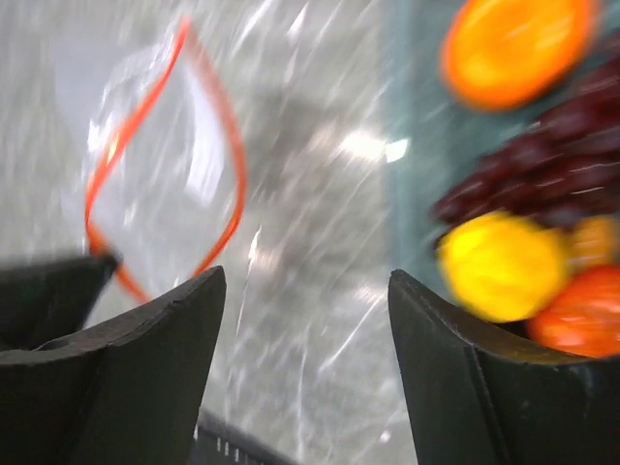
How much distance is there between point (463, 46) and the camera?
24.5cm

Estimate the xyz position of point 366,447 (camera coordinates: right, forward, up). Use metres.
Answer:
(0.046, 0.352, -0.202)

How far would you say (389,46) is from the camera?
0.32 meters

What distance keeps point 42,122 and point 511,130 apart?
0.56m

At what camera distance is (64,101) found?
0.48 metres

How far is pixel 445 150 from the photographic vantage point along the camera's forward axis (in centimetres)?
30.5

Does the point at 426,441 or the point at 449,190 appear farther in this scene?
the point at 449,190

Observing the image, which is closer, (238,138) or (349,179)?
(349,179)

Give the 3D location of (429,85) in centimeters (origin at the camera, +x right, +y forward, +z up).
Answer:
(9.1, 30.6, 11.7)

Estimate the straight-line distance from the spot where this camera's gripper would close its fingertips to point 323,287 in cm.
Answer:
21.1

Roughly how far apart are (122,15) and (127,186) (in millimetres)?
195

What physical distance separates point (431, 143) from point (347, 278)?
0.14m

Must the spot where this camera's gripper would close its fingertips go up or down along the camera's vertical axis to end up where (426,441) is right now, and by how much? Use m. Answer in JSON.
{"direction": "down", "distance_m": 0.035}

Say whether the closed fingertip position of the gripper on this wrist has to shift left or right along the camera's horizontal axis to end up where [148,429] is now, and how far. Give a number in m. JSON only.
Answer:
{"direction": "left", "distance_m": 0.033}

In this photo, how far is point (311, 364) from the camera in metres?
0.37

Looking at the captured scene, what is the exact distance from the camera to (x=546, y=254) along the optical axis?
216 millimetres

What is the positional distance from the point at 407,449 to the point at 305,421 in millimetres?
100

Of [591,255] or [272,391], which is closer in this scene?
[591,255]

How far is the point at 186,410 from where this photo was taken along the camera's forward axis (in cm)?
10.8

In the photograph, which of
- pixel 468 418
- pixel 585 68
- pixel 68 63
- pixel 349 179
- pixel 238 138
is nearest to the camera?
pixel 468 418

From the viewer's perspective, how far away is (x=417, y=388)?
0.10 metres

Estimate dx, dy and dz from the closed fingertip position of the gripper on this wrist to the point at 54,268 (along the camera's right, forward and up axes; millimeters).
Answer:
(-153, 77, -5)

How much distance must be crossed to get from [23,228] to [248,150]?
39.3 cm

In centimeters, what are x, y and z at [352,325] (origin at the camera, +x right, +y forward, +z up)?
(3.2, 34.8, -8.6)

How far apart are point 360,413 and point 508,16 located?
33.3 cm

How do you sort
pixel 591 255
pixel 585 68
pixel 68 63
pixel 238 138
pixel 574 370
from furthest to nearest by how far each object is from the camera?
pixel 68 63 > pixel 238 138 > pixel 585 68 > pixel 591 255 > pixel 574 370

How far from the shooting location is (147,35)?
41.9 cm
